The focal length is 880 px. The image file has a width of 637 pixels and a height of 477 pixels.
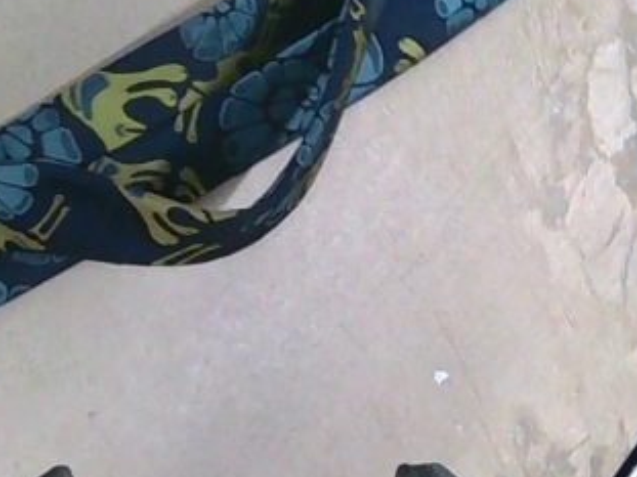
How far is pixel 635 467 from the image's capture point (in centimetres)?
36.2

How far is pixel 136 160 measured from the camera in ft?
0.850

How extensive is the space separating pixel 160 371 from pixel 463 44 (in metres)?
0.157

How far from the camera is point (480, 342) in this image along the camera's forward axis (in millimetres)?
325

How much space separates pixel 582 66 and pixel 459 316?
10.9 cm

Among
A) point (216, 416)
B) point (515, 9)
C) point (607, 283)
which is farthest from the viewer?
point (607, 283)

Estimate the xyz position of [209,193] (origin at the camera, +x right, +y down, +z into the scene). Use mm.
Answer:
(-33, -13, 270)

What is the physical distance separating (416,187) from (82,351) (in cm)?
12.8

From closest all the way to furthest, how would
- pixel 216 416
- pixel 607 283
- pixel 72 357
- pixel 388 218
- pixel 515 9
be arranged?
1. pixel 72 357
2. pixel 216 416
3. pixel 388 218
4. pixel 515 9
5. pixel 607 283

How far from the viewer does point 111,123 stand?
25.7 centimetres

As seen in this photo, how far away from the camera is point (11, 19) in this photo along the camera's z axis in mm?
248

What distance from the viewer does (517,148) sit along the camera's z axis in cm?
33.2

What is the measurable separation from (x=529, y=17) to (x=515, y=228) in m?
0.077

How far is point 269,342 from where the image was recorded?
11.23 inches

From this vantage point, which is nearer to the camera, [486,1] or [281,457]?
[281,457]

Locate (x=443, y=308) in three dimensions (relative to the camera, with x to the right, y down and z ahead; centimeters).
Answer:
(4.5, 2.6, 31.7)

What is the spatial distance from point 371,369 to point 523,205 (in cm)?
8.7

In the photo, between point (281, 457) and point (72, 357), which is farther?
point (281, 457)

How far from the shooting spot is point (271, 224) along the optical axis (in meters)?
0.268

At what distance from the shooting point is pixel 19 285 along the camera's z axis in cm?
24.4

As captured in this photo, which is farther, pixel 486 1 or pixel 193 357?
pixel 486 1

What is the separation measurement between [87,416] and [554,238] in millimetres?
187

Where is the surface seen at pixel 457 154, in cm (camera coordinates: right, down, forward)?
(4.9, -2.9, 32.0)
